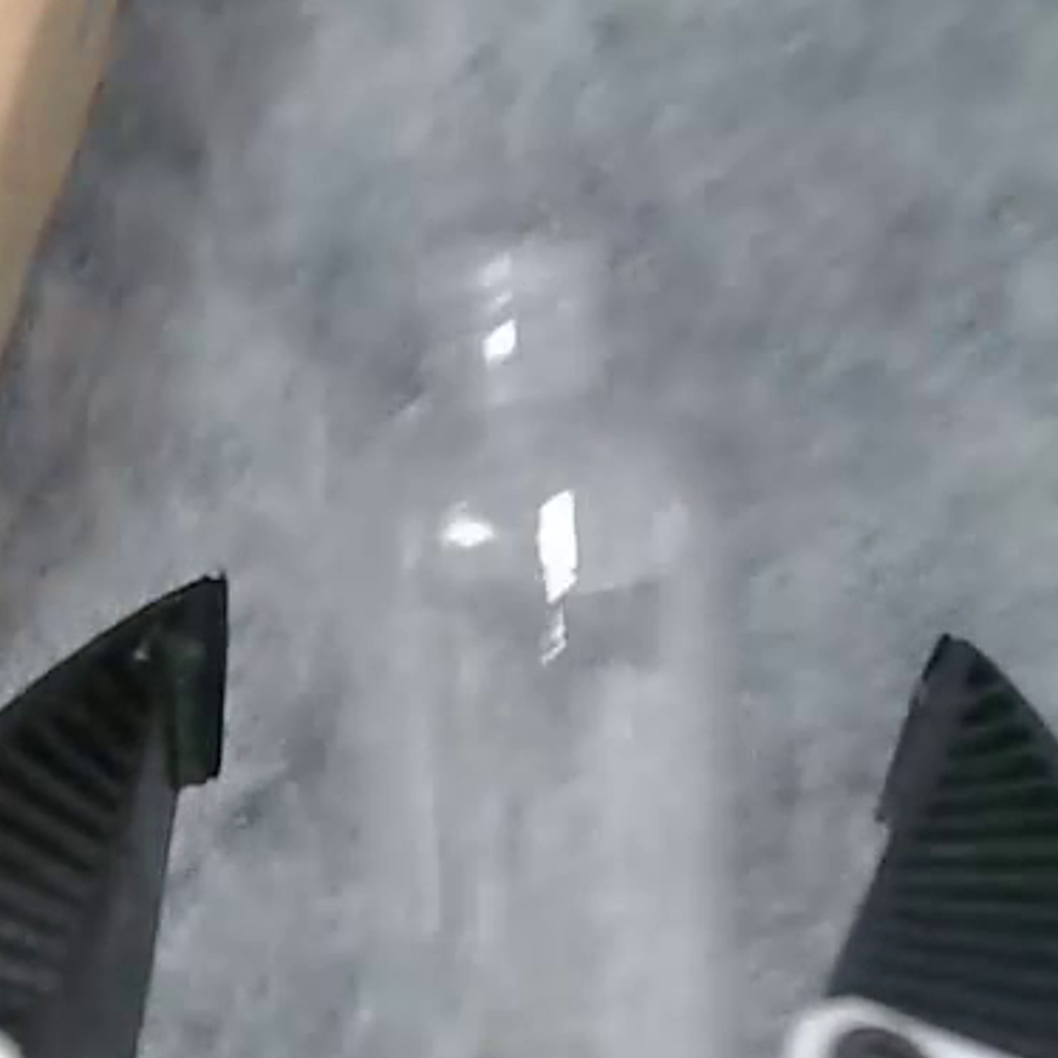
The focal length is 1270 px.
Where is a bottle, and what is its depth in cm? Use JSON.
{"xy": [533, 711], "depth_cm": 17.0}
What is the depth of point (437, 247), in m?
0.158
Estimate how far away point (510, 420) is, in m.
0.163
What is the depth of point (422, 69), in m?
0.153
